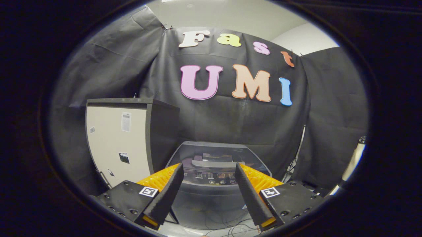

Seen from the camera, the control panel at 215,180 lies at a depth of 29.3 centimeters.
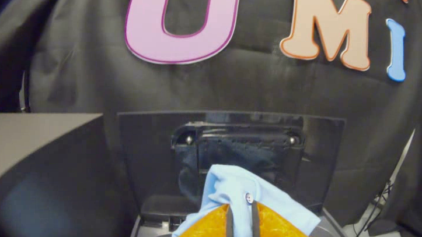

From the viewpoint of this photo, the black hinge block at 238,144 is 25.5 centimeters away.
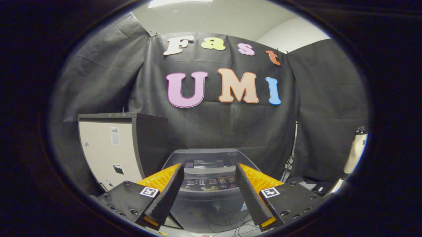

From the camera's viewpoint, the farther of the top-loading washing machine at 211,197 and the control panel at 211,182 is the control panel.
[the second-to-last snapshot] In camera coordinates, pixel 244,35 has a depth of 39.3 centimeters.
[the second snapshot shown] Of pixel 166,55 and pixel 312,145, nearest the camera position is pixel 312,145.
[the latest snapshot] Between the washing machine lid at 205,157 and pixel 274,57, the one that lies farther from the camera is pixel 274,57.
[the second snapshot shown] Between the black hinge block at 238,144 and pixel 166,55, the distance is 29.9 centimeters.
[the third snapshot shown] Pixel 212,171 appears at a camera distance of 37.7 centimeters.
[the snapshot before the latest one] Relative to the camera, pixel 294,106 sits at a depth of 45.1 centimeters.
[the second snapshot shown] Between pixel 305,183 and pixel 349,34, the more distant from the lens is pixel 349,34.
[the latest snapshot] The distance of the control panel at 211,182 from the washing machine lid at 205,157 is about 19.9 centimeters.
